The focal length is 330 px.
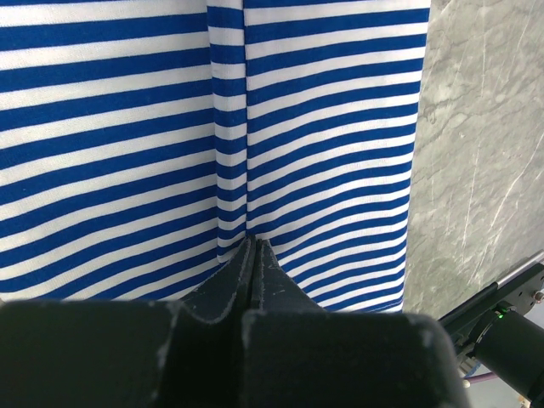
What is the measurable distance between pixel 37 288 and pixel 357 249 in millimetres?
142

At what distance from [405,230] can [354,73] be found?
9.1 centimetres

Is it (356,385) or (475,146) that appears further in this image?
(475,146)

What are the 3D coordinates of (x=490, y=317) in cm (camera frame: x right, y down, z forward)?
(21.5, 10.9, 32.2)

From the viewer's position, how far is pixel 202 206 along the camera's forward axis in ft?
0.442

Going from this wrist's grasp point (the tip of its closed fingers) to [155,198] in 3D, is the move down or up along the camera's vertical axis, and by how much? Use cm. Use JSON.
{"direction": "up", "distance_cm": 2.1}

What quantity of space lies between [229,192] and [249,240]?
0.022 metres

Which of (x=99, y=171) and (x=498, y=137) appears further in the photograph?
(x=498, y=137)

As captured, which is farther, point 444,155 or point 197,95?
point 444,155

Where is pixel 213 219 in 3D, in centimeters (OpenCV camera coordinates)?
(-2.4, 0.6, 14.0)

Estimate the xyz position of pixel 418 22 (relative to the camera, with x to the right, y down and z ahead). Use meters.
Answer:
(0.062, -0.076, 0.137)

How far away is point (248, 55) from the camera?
11.4cm

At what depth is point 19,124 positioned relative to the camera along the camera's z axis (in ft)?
0.314

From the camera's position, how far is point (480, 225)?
0.858 ft

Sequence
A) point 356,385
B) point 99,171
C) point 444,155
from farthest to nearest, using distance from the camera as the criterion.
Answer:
point 444,155, point 99,171, point 356,385

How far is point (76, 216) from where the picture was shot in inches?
4.48

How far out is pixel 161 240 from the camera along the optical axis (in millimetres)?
133

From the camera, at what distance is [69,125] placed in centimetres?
10.2

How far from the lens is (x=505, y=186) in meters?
0.255

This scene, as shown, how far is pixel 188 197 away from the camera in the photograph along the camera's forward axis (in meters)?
0.130

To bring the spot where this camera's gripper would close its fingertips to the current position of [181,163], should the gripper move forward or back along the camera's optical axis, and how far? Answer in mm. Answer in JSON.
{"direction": "back", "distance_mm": 26}

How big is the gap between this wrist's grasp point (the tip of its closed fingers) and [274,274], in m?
0.049

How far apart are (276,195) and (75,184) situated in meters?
0.076

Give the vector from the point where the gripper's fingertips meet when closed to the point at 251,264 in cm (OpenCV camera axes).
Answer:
(-0.1, 0.2, -4.0)

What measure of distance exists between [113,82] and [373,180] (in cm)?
11.9

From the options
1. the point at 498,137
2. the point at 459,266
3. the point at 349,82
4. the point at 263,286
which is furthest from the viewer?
the point at 459,266

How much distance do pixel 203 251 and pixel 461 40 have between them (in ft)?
0.546
